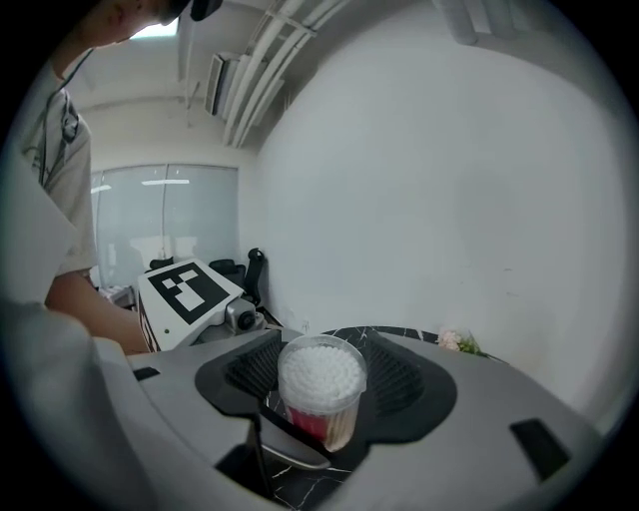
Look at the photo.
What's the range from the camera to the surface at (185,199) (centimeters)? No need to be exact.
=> approx. 165 centimeters
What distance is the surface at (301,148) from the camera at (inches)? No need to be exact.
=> approx. 46 inches
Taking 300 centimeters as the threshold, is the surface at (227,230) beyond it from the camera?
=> no
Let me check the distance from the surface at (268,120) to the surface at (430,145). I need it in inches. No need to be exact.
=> approx. 98 inches
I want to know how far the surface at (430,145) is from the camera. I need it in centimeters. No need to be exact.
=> approx. 46 centimeters
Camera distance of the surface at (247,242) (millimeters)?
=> approx. 2257 millimeters
